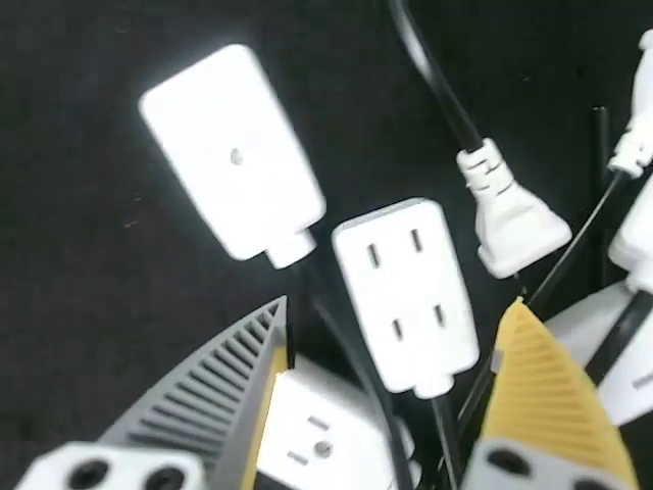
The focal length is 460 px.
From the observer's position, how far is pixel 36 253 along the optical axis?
0.409 ft

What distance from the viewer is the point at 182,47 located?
0.382 ft

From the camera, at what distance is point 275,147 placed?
0.353 ft

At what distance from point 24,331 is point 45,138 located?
0.054 metres

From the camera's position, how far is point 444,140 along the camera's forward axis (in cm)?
12.5

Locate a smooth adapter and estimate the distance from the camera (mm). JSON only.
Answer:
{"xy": [230, 153], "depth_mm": 108}

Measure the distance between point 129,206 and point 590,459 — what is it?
115 mm

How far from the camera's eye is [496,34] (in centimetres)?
12.0

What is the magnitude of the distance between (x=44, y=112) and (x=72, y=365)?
69mm

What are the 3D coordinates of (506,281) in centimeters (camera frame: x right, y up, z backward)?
(5.2, -1.0, -13.4)

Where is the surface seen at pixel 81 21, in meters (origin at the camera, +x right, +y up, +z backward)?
(-0.060, 0.055, -0.114)

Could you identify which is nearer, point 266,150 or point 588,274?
point 266,150

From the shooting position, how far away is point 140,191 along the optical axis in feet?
0.402

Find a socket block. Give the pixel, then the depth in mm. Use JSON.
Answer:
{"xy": [408, 296], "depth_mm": 114}

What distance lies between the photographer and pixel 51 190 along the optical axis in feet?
0.398

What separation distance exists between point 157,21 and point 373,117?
5.9 centimetres

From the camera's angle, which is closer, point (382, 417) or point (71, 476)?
point (71, 476)

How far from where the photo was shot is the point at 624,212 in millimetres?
129

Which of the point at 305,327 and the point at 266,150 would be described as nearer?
the point at 266,150
